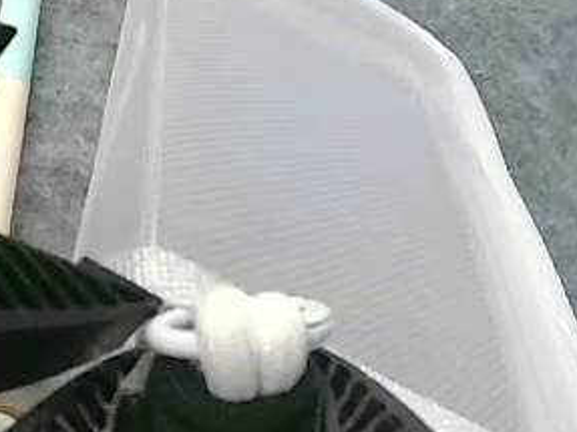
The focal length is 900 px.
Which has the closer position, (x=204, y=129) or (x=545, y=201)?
(x=204, y=129)

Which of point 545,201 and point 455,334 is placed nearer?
point 455,334

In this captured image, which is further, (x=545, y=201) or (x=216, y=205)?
(x=545, y=201)

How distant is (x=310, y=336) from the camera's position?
5.00 inches

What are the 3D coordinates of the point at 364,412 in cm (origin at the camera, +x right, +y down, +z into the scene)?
(0.9, 2.4, 11.2)

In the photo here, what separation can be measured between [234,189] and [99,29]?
95mm

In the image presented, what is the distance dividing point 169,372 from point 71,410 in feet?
0.04

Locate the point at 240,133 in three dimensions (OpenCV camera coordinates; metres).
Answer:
(-0.014, -0.024, 0.266)

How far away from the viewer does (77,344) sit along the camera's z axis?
0.12 meters

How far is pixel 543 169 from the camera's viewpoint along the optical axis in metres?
0.37

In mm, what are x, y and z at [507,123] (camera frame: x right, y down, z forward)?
(92, -39, 379)

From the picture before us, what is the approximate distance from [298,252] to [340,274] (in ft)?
0.05

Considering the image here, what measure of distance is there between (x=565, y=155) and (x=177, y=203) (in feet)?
0.67

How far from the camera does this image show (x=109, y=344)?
0.13 metres

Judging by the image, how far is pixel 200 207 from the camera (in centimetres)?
24.4

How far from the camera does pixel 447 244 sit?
0.30 meters

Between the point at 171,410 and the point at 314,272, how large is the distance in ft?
0.45

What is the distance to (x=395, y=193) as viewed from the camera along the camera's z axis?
29.4cm

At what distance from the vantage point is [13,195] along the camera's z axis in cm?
24.2

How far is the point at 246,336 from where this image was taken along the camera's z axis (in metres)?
0.12

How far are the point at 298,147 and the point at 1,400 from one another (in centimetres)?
11.5
